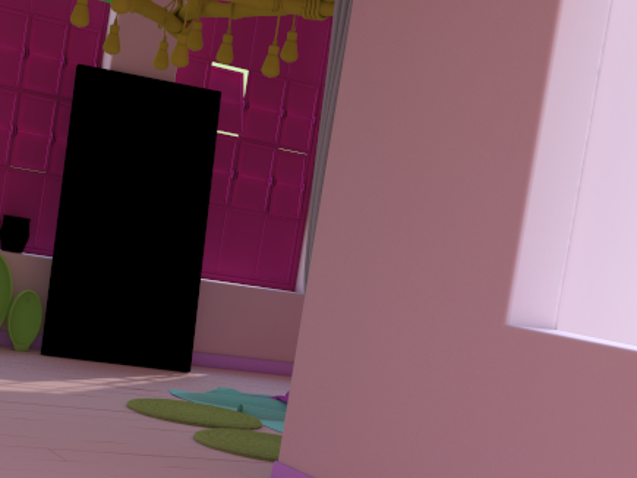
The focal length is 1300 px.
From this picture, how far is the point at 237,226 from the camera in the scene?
10.9 m

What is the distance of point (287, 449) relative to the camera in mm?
5777

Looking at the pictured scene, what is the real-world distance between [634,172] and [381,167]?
1.05m

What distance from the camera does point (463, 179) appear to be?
4.96 m

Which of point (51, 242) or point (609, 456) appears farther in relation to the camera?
point (51, 242)

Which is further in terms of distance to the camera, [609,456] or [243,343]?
[243,343]

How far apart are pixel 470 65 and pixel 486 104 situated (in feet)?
0.68

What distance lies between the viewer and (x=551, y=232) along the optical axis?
4.71m

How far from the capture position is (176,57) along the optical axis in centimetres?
701

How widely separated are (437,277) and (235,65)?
6118 mm

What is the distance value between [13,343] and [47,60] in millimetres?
2199

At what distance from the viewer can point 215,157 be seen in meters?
10.8

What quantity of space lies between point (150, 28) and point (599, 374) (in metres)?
6.72

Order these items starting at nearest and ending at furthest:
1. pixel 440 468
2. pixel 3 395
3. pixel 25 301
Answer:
pixel 440 468 → pixel 3 395 → pixel 25 301

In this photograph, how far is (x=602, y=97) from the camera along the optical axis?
4881 mm

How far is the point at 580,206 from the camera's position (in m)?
4.87

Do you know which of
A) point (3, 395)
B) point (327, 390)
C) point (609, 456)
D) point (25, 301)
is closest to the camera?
point (609, 456)

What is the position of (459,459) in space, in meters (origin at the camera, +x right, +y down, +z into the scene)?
(0.51, 0.81, 4.73)

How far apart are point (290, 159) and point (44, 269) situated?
243 cm

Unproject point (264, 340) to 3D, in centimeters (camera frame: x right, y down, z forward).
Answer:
(-46, 86, 1089)

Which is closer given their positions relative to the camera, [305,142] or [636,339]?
[636,339]

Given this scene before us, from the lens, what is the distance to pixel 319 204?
5.85 meters

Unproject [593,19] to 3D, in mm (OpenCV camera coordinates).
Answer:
(986, -782, 4731)
